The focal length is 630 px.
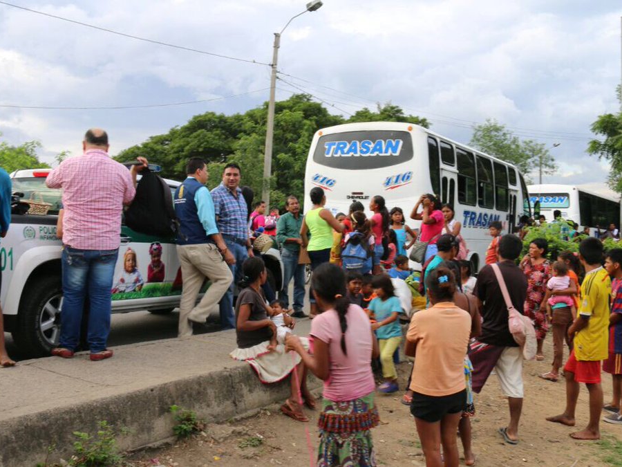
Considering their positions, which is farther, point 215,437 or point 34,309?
point 34,309

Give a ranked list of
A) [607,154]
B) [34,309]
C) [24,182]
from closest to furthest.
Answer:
1. [34,309]
2. [24,182]
3. [607,154]

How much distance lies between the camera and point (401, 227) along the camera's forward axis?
883 centimetres

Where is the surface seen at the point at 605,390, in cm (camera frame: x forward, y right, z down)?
(746, 344, 184)

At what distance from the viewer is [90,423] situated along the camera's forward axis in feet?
12.3

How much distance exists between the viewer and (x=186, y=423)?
431 centimetres

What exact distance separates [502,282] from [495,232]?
5.09 metres

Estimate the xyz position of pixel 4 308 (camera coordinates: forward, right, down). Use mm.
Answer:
(4975, -2445, 601)

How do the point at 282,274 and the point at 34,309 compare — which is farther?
the point at 282,274

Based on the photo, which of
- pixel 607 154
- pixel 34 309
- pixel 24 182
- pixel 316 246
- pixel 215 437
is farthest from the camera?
pixel 607 154

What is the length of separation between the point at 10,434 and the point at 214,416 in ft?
5.22

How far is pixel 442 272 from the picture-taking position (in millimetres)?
3886

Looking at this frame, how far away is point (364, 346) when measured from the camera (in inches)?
134

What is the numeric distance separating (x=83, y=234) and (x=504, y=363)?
3472mm

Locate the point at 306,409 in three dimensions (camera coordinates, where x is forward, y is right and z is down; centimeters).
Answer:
(531, -4, 148)

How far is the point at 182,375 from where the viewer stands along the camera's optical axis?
15.1ft

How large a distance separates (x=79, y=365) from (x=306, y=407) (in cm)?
188

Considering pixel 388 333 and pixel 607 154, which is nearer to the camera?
pixel 388 333

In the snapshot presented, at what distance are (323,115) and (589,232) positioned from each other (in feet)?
51.8

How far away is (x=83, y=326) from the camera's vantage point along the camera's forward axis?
5.57 m

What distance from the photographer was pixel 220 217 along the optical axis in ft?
21.3

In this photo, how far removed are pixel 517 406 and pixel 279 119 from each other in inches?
1084

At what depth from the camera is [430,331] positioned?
3733 mm
